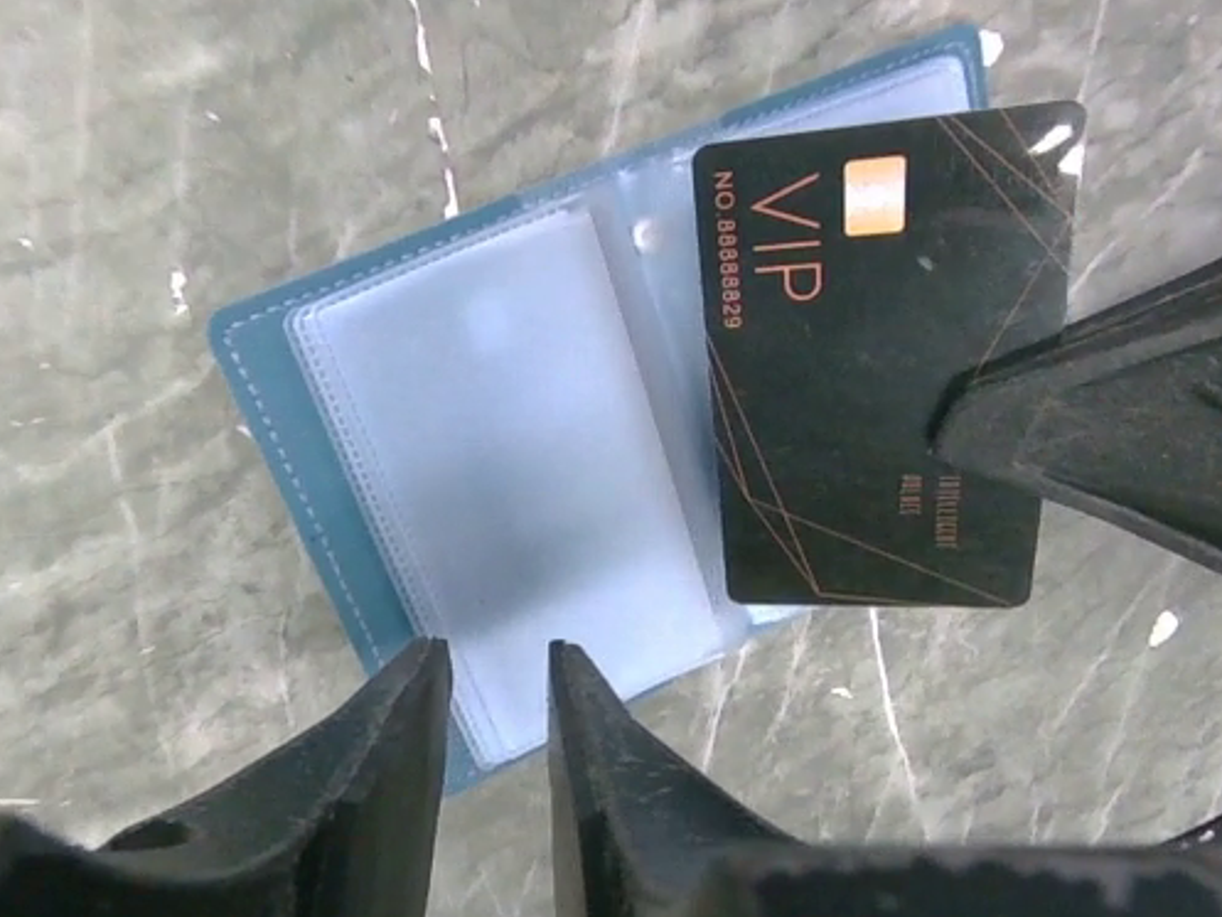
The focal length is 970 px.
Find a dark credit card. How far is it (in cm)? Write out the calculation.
Position in the image: (881, 357)
Opposite edges: (888, 124), (888, 603)
Size in pixels = 603 − 124 = 479 px
True size ≈ 8.0 cm
Distance = focal length × true size ÷ size in pixels = 970 × 8.0 ÷ 479 = 16.2 cm
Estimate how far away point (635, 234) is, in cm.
18.0
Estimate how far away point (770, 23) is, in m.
0.178
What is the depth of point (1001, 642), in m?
0.240
